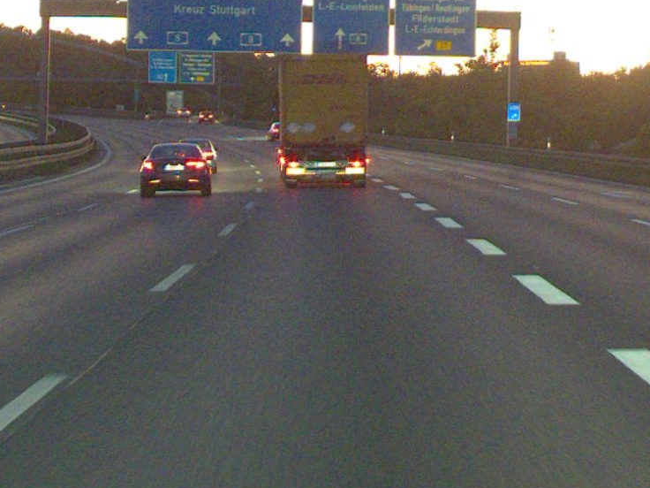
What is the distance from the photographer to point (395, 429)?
1540 cm

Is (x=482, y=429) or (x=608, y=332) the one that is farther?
(x=608, y=332)

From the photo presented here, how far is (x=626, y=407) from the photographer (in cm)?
1663

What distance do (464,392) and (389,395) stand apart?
0.59 metres

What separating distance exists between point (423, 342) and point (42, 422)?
6.15 m

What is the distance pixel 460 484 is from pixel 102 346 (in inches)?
351

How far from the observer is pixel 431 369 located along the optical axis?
63.1 feet

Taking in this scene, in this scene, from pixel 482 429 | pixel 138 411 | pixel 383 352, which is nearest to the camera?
pixel 482 429

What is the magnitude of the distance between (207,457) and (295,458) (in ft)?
1.39

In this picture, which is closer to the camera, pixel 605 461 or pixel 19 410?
pixel 605 461

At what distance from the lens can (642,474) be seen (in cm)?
1359

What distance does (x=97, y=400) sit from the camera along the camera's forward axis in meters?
17.2

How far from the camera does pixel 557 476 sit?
525 inches

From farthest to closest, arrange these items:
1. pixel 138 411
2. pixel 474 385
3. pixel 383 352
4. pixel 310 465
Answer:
pixel 383 352, pixel 474 385, pixel 138 411, pixel 310 465

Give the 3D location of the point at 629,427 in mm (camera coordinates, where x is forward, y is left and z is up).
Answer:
(15483, -1555, -933)

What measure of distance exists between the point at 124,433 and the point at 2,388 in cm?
301

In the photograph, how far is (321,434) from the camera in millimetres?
15194

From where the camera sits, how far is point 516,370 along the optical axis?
62.8 ft

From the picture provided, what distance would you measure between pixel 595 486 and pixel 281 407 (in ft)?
13.1

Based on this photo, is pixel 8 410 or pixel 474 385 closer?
pixel 8 410

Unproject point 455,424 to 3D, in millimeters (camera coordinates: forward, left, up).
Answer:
(15653, -672, -929)

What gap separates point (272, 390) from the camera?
1779cm

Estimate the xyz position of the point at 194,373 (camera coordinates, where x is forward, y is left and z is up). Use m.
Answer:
(18.85, 0.81, -0.80)
